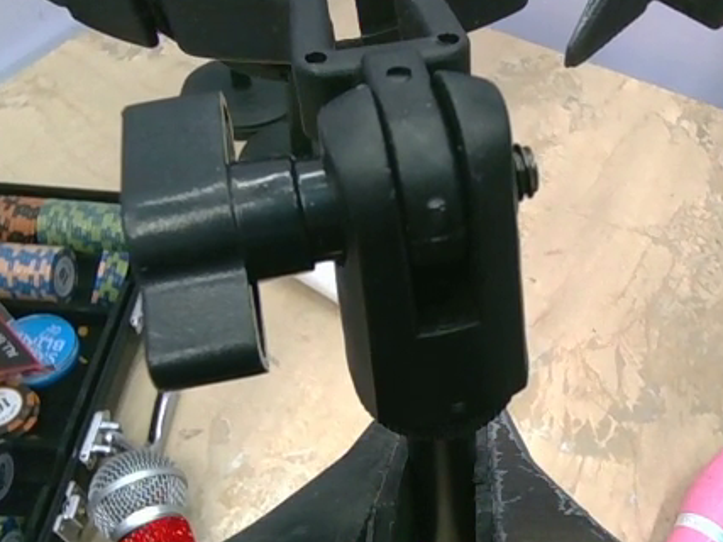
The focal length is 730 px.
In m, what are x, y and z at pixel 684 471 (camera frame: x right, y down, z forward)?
(0.216, 0.135, 0.455)

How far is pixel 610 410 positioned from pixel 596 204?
0.683 feet

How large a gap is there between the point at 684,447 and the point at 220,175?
0.460 m

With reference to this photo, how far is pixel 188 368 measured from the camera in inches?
3.50

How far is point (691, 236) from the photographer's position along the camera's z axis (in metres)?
0.595

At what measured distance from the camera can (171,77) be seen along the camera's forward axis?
72.7cm

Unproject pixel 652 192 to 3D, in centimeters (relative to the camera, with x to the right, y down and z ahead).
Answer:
(26.5, -7.2, 63.1)

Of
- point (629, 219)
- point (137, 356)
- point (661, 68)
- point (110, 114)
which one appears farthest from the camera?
point (661, 68)

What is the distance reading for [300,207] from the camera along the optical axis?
0.301 feet

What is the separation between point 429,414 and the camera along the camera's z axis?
9.3cm

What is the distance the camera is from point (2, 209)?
54.8cm

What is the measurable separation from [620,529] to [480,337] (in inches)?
15.92

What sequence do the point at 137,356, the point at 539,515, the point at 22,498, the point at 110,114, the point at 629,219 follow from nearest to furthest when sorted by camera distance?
the point at 539,515
the point at 22,498
the point at 137,356
the point at 629,219
the point at 110,114

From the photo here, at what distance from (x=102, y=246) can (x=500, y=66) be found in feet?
1.408

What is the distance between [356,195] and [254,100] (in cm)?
61.6

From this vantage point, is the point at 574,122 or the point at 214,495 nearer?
the point at 214,495

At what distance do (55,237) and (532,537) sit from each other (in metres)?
0.521

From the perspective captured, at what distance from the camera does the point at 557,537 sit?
76 millimetres

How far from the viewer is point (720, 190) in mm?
632

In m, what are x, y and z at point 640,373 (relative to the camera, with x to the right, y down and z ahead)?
(0.204, 0.075, 0.506)

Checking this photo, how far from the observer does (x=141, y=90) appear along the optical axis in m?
0.713

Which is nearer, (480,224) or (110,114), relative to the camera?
(480,224)

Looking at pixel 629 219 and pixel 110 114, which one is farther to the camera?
pixel 110 114
